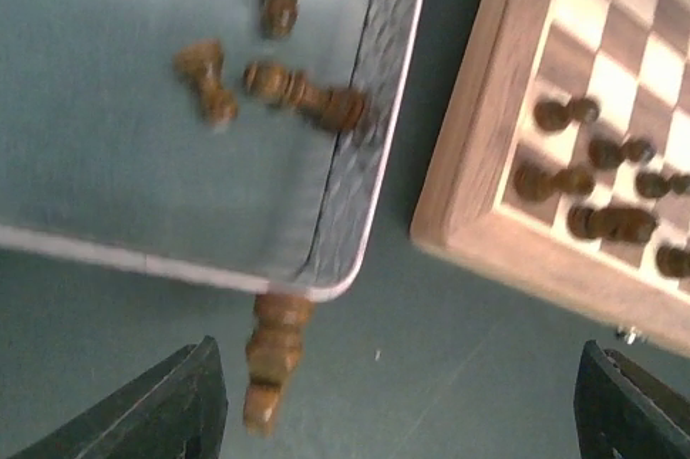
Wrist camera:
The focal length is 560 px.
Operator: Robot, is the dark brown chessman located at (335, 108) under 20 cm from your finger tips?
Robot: yes
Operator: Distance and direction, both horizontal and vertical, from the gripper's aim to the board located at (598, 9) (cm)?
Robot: right: 9.1; up: 3.2
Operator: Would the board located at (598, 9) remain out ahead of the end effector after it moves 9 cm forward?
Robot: yes
